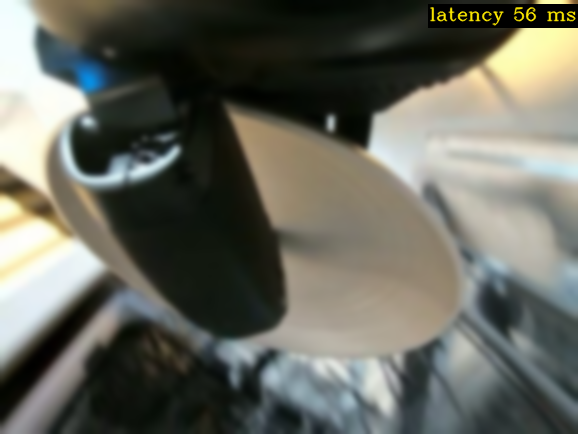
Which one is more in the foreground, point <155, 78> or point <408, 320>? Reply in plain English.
Point <155, 78>.
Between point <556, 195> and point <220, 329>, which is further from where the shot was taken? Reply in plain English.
Point <556, 195> is further.
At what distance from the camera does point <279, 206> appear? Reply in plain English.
12.8 cm or so.
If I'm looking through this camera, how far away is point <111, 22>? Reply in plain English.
Maybe 3.8 cm.
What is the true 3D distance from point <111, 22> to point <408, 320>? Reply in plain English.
15.8 cm or so.
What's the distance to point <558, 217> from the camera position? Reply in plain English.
23.5 cm.
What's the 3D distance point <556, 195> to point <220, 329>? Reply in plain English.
Just about 31.6 cm.
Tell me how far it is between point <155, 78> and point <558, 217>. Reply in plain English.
Around 31.9 cm, point to point.
